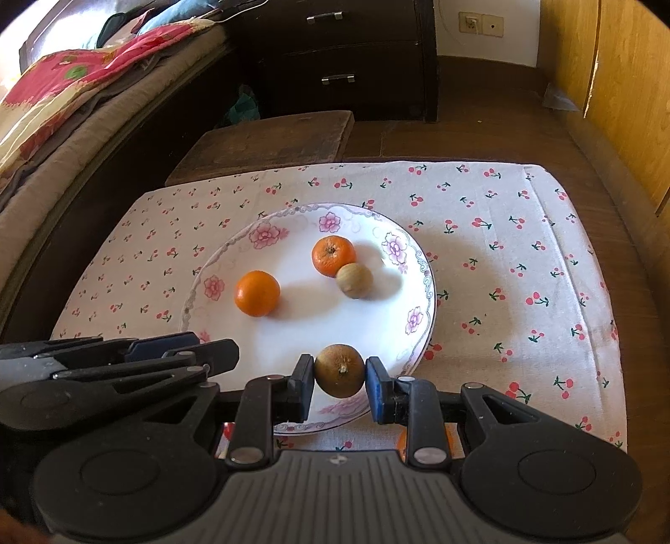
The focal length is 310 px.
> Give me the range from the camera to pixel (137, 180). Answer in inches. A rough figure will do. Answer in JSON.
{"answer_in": 18}
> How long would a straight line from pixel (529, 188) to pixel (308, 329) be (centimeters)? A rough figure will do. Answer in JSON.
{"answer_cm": 26}
